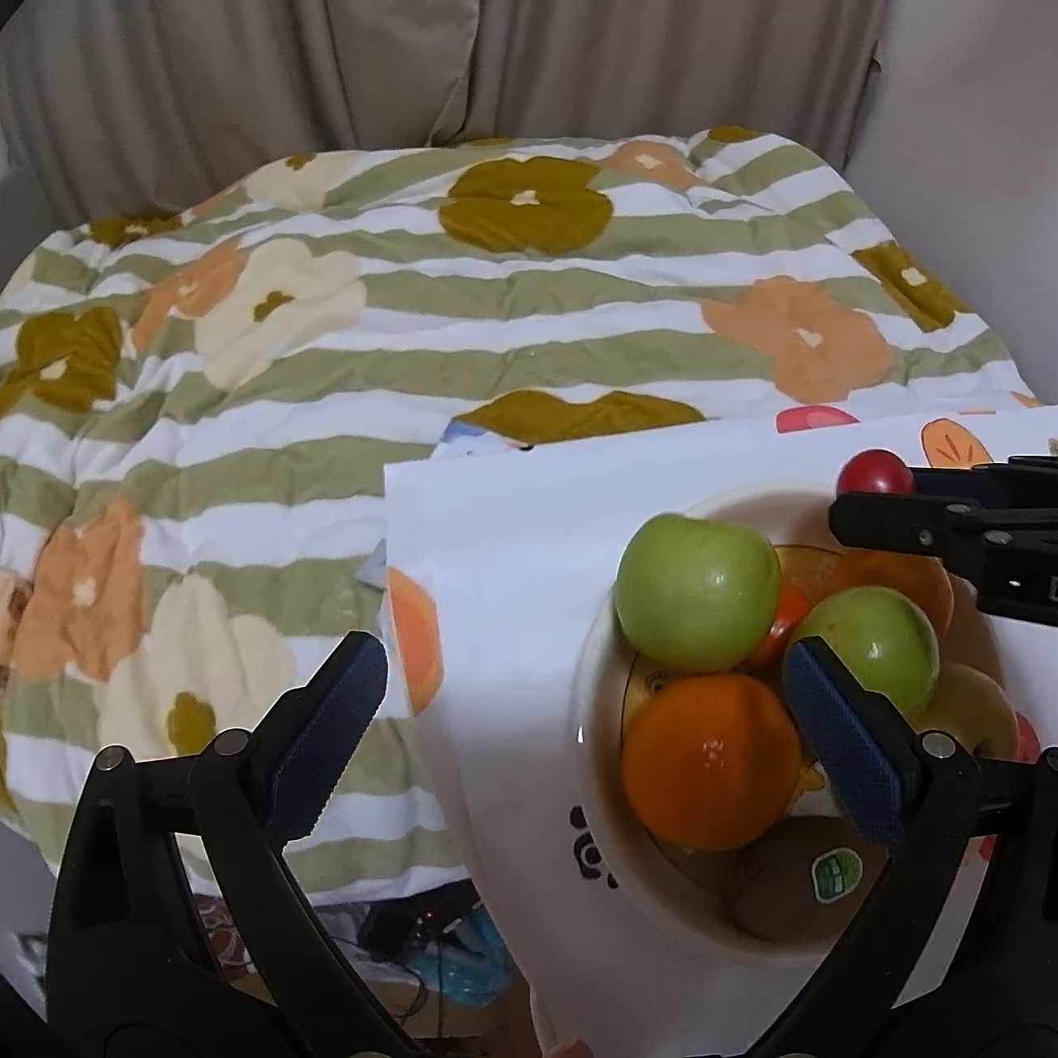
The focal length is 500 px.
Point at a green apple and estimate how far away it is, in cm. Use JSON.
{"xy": [697, 589], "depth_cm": 13.6}
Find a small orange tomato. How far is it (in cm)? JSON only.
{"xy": [792, 608], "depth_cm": 16.9}
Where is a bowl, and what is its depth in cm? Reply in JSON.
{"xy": [679, 887], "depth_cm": 13.2}
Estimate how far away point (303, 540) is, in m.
0.406
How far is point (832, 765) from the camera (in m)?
0.080
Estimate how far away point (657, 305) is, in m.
0.581
